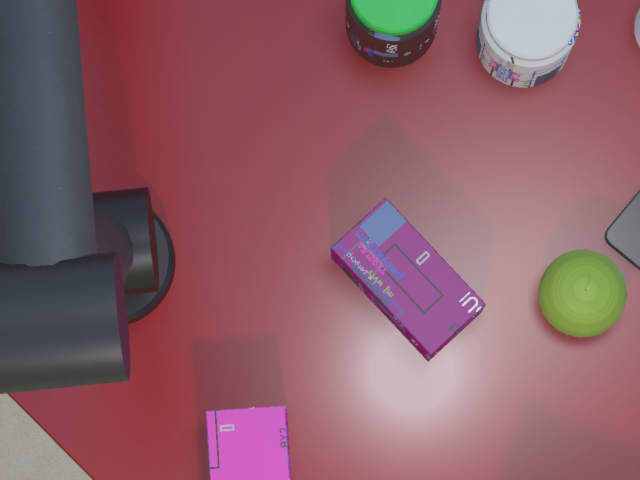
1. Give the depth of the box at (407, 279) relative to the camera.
It's about 2.16 m away.
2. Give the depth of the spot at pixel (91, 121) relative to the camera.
It's about 2.26 m away.
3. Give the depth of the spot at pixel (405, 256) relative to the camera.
It's about 2.16 m away.
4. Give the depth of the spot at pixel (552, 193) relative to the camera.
It's about 2.25 m away.
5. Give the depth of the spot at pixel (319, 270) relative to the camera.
It's about 2.24 m away.
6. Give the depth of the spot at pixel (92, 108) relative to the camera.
It's about 2.26 m away.
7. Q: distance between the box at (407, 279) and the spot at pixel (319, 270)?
It's about 0.11 m.
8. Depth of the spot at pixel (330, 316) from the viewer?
Its depth is about 2.24 m.
